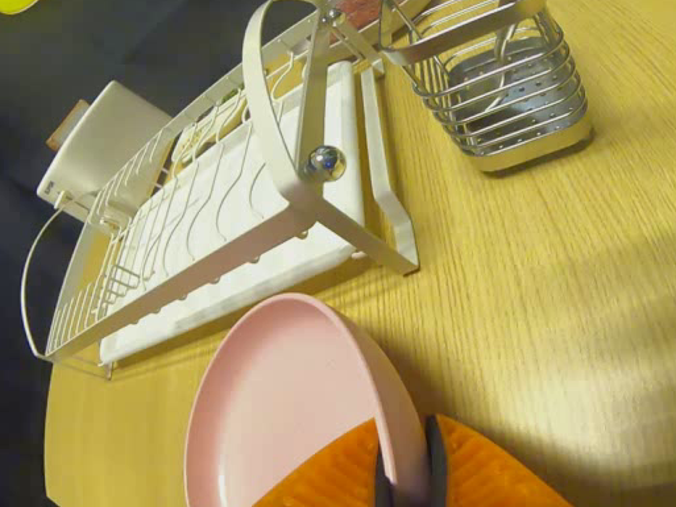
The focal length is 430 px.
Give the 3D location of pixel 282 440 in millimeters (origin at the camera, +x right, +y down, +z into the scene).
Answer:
(-32, 108, 201)

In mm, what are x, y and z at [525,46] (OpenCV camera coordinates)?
(76, -102, 151)

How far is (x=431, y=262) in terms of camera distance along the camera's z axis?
0.699 ft

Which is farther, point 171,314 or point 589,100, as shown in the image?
point 171,314

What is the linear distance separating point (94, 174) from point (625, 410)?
0.616 metres

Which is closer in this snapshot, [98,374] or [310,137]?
[310,137]

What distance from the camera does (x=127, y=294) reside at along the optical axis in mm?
462

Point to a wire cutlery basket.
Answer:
(504, 88)

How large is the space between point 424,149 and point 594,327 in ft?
0.556

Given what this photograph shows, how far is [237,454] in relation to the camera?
8.68 inches

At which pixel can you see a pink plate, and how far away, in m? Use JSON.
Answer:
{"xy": [281, 403], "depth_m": 0.211}

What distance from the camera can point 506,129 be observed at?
0.186 meters

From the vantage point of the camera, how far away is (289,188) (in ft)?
0.529

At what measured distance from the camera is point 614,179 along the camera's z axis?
0.533 feet

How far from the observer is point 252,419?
22.4 centimetres

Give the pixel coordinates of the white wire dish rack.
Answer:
(215,207)

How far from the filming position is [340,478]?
100mm

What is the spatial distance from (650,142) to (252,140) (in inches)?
14.29

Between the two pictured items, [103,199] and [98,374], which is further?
[103,199]

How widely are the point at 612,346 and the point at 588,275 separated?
0.036 metres
